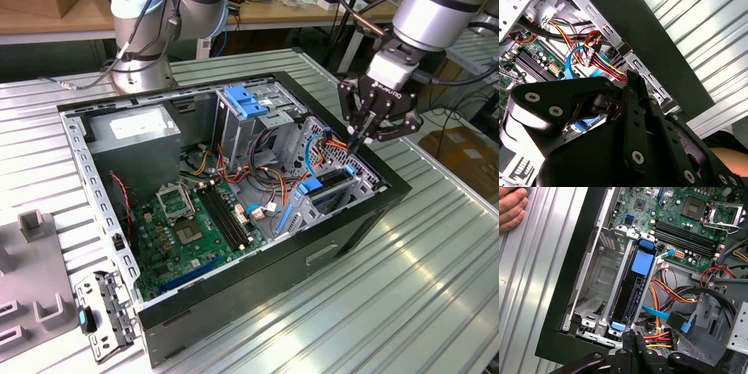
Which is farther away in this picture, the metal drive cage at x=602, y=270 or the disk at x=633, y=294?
The metal drive cage.
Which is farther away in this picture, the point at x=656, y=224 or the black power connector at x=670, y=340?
The point at x=656, y=224.
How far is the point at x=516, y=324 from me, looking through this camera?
Approx. 35.1cm.
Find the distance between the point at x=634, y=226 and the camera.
Approx. 31.9cm.
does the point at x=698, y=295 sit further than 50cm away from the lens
Nope.
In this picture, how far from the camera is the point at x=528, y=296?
Approx. 34.8cm.
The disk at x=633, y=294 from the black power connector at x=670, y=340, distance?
Approx. 6.8cm.
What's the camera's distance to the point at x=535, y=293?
Approx. 34.8cm.
